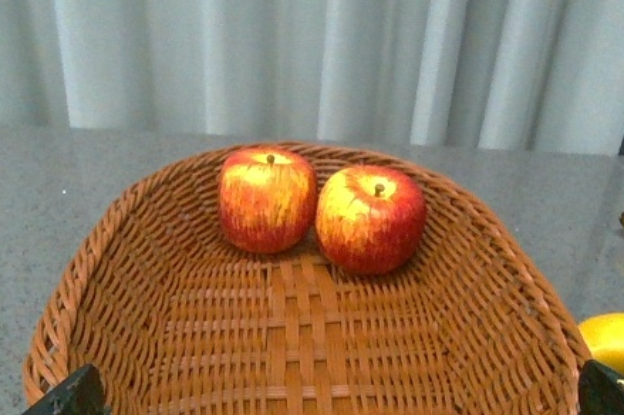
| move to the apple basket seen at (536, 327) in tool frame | 11.0 centimeters right, 9.1 centimeters down and 13.0 centimeters forward |
